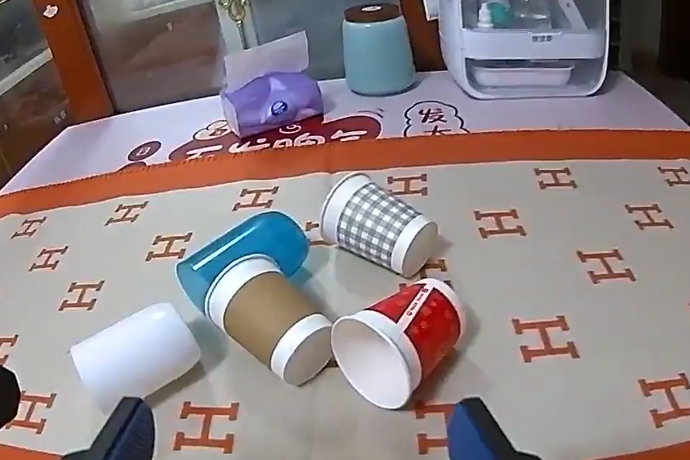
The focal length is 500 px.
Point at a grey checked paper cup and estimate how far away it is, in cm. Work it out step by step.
Pixel: (368, 222)
Edge pixels: (327, 195), (425, 262)
Size in pixels = √((425 - 327)² + (262 - 195)²) = 119 px
Physical size ≈ 10.3 cm
Distance = focal length × physical size / size in pixels = 500 × 10.3 / 119 = 43.3 cm
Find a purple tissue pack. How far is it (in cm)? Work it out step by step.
Pixel: (279, 98)
Edge pixels: (224, 115), (318, 85)
Size in pixels = √((318 - 224)² + (115 - 85)²) = 99 px
Physical size ≈ 14.6 cm
Distance = focal length × physical size / size in pixels = 500 × 14.6 / 99 = 73.7 cm
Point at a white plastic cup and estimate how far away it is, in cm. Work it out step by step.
Pixel: (148, 350)
Edge pixels: (116, 321), (154, 391)
Size in pixels = √((154 - 116)² + (391 - 321)²) = 80 px
Physical size ≈ 6.0 cm
Distance = focal length × physical size / size in pixels = 500 × 6.0 / 80 = 37.5 cm
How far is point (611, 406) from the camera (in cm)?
29.1
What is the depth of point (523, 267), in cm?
41.1
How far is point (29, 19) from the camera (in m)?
0.871
